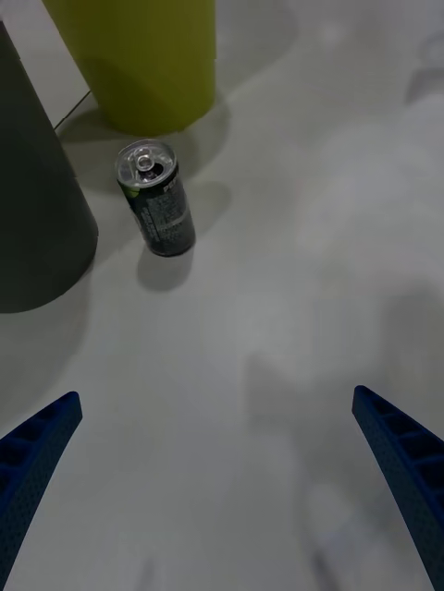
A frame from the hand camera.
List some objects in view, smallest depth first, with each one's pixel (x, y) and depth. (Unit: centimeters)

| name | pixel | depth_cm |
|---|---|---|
| black soda can | [147, 170] | 29.0 |
| dark gray trash bin | [49, 231] | 30.6 |
| yellow-green trash bin | [149, 65] | 37.2 |

